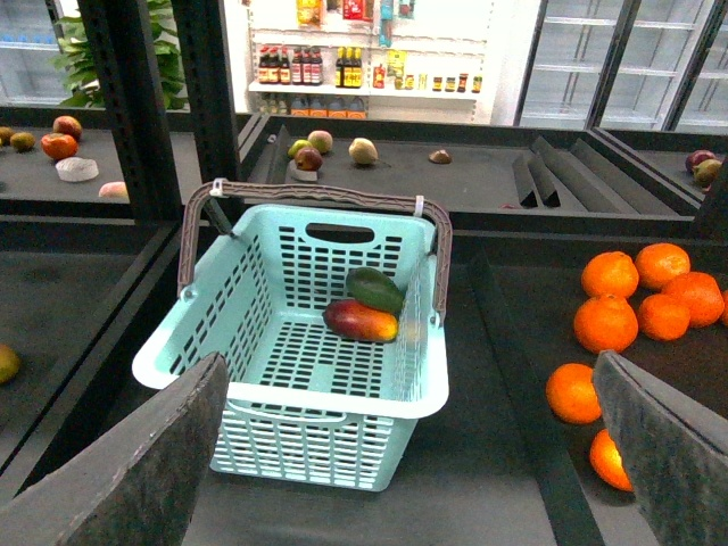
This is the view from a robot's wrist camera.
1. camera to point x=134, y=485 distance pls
0.066 m.
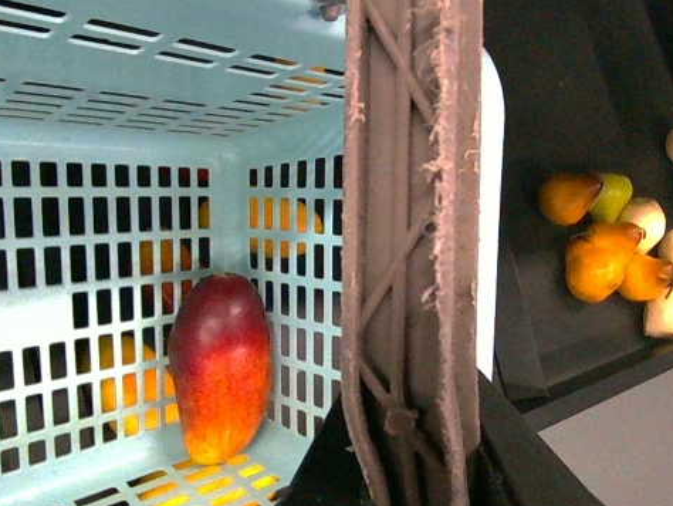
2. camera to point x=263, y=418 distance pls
0.349 m.
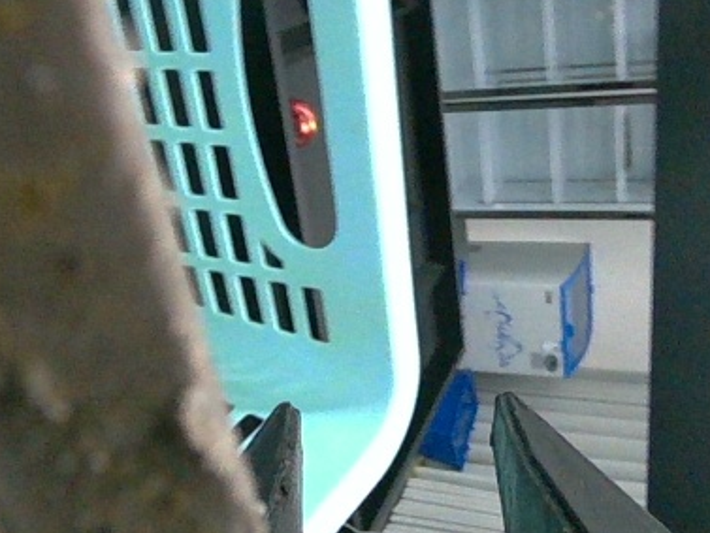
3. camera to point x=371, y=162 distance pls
0.220 m.
